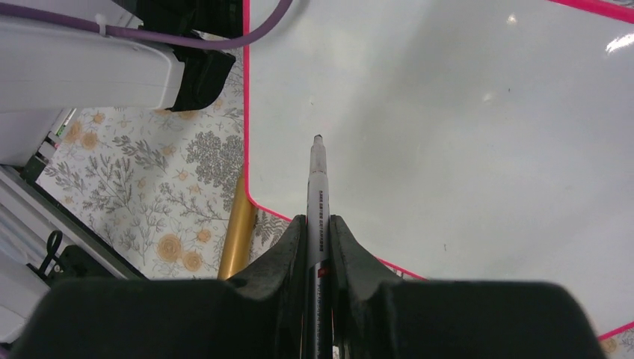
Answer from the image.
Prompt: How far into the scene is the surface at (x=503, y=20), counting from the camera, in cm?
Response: 19.8 centimetres

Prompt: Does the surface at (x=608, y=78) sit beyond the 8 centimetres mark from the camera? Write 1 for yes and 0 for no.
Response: 1

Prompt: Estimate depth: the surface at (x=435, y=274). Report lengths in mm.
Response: 363 millimetres

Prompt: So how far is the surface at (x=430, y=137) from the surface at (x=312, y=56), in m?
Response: 0.116 metres

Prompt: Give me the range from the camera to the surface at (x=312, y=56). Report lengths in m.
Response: 0.257 metres

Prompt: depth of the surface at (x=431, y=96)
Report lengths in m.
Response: 0.243 metres

